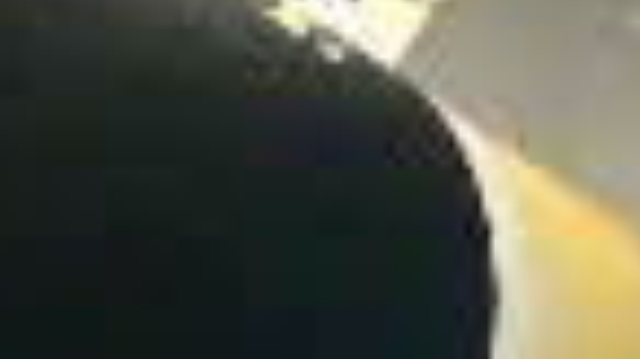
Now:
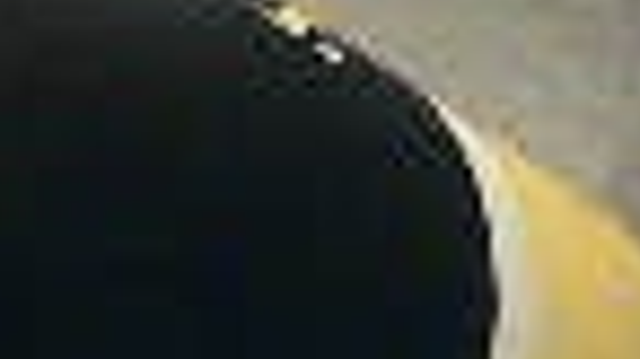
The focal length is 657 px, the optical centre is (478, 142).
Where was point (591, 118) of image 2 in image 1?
out of view
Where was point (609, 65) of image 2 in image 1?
out of view
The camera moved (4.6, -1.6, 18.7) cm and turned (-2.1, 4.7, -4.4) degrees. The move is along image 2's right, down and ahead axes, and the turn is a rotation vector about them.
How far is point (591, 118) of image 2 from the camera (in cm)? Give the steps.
In image 1: out of view, so can't triangulate
Estimated depth ≈ 22.1 cm
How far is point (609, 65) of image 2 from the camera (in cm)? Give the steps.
In image 1: out of view, so can't triangulate
Estimated depth ≈ 22.4 cm
